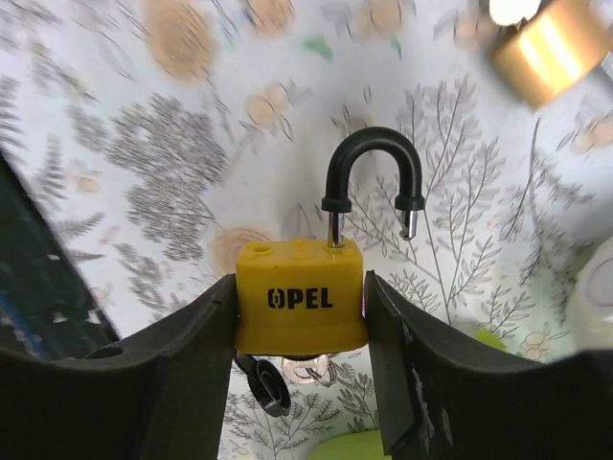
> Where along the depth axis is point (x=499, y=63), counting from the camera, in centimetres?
12.9 cm.
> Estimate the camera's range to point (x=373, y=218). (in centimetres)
17.4 cm.
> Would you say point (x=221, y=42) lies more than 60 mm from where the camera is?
Yes.
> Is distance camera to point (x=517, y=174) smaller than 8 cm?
No.
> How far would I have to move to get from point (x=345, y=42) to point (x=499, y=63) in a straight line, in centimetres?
5.5 cm.
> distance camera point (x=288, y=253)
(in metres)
0.130 m.
